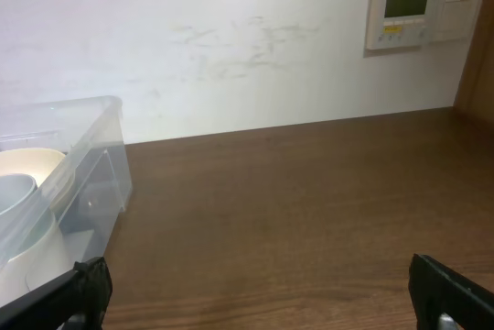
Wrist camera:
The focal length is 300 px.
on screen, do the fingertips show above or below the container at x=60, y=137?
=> below
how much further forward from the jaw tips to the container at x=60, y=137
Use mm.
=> 326 mm
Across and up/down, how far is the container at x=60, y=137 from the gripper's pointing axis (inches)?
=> left by 10.9 in, down by 2.7 in
